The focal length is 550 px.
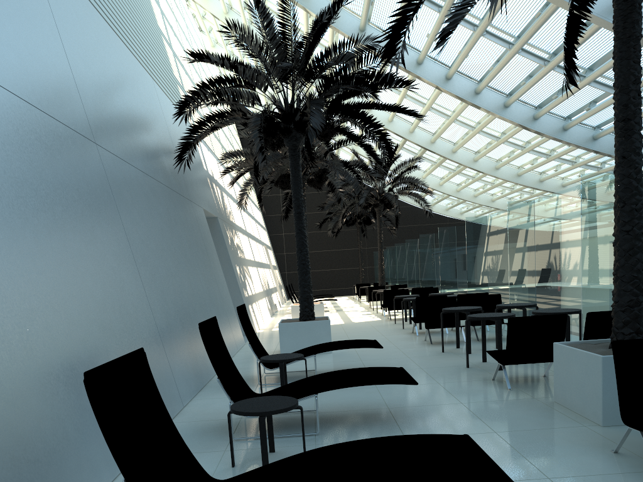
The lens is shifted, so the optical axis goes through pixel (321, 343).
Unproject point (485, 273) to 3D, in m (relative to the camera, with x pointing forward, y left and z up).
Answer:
(13.24, -3.97, 1.67)

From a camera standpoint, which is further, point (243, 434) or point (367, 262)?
point (367, 262)

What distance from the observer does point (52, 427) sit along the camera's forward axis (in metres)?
3.73

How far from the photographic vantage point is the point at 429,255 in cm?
1879

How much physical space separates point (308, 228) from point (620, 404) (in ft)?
105

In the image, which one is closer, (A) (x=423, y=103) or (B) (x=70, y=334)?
(B) (x=70, y=334)

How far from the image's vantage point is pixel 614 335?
5.45 meters

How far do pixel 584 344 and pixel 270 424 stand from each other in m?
3.43

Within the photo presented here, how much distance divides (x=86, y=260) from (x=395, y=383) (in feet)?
10.2

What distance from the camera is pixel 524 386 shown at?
6704 mm

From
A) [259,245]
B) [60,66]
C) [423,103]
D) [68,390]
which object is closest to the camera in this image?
[68,390]

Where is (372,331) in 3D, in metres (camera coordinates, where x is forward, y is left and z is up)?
(13.84, -1.29, 0.28)

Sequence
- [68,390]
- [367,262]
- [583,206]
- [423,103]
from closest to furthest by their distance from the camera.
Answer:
[68,390] < [583,206] < [423,103] < [367,262]

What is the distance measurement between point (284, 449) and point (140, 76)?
8243mm

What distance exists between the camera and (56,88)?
564 cm

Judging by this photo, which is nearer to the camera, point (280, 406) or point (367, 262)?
point (280, 406)

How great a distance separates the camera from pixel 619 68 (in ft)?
16.8

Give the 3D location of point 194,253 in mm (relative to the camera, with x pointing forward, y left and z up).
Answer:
(10201, 2358, 1670)

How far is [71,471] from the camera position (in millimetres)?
3800

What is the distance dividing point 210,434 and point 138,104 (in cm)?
640

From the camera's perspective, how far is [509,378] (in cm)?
722

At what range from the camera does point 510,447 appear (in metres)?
4.55

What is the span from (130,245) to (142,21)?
8.06 m
